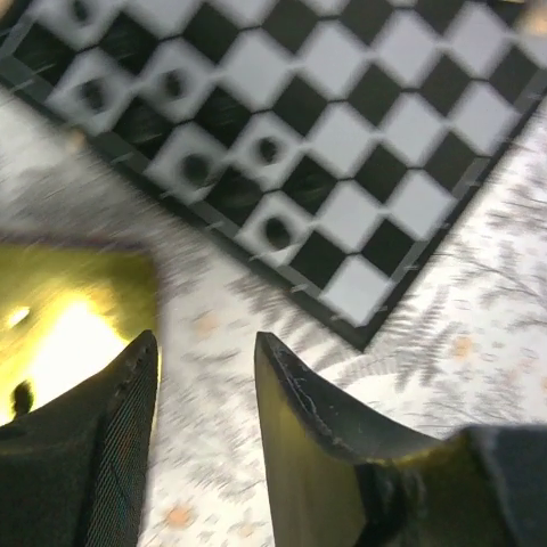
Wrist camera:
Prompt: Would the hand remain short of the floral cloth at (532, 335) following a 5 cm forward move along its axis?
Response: yes

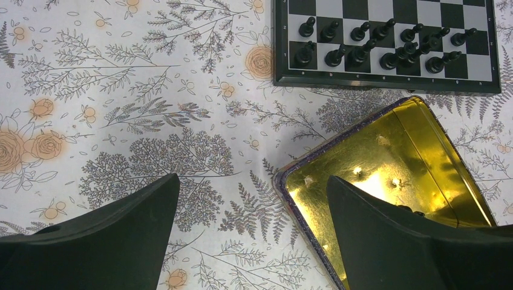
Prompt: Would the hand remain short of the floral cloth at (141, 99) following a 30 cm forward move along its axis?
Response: no

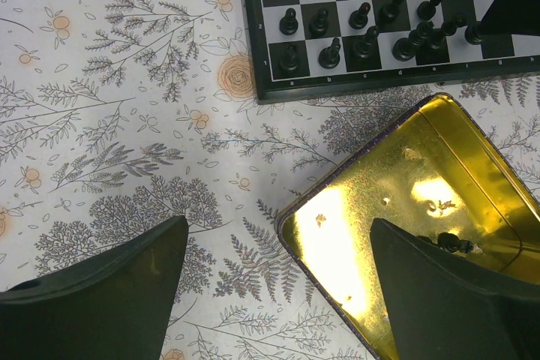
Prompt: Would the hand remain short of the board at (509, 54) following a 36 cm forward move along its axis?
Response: no

